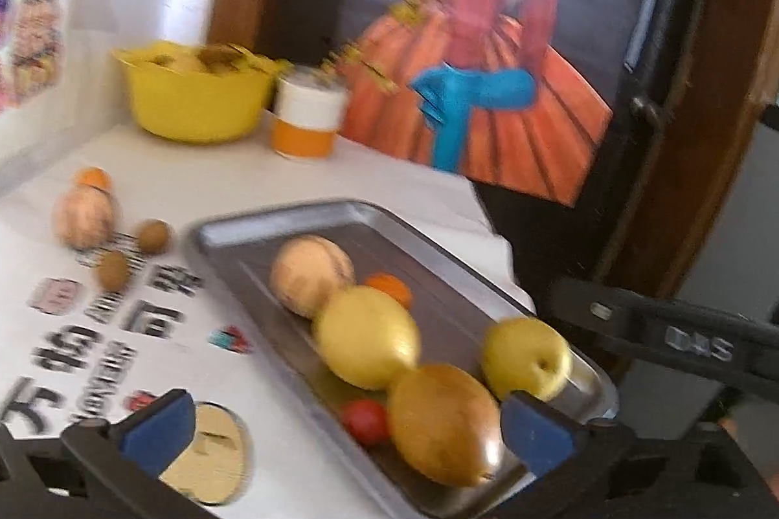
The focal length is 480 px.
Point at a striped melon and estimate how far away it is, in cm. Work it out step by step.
Pixel: (311, 274)
Opposite edges: (279, 300), (338, 246)
Size in pixels = √((338 − 279)² + (300 − 246)²) = 80 px
Real size ≈ 5.2 cm
Depth = focal length × real size ÷ size in pixels = 480 × 5.2 ÷ 80 = 31.2 cm
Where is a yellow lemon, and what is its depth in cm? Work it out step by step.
Pixel: (366, 336)
Opposite edges: (326, 365), (404, 309)
Size in pixels = √((404 − 326)² + (365 − 309)²) = 96 px
Real size ≈ 5.3 cm
Depth = focal length × real size ÷ size in pixels = 480 × 5.3 ÷ 96 = 26.5 cm
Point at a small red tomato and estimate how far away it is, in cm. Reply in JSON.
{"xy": [364, 422], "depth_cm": 23.0}
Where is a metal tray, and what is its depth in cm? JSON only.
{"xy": [473, 276], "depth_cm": 38.2}
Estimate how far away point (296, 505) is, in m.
0.20
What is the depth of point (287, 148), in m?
0.56
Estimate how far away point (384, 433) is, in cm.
22.9
